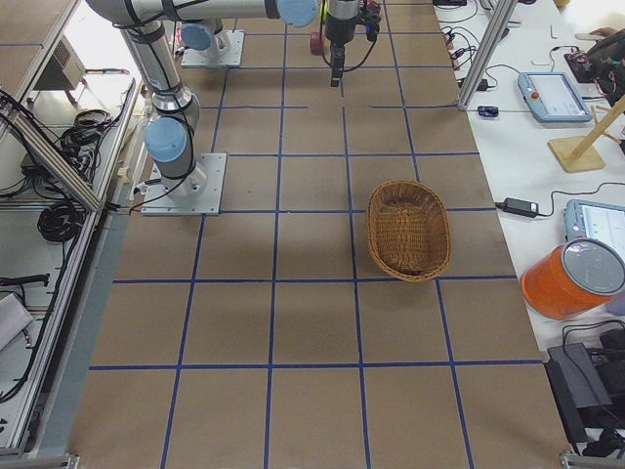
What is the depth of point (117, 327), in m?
1.00
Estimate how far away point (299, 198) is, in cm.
120.8
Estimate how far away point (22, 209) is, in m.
1.96
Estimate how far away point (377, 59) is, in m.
1.56
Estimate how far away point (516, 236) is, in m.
1.22
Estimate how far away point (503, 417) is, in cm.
88.3
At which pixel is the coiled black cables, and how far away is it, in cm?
(61, 222), 199.0 cm
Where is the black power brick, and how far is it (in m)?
(509, 204), 1.265 m
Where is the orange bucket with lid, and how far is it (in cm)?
(575, 277), 91.9 cm
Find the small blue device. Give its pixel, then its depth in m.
(485, 110), 1.495 m
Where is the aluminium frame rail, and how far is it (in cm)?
(499, 21), 110.2 cm
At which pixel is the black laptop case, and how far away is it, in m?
(588, 384), 0.901 m
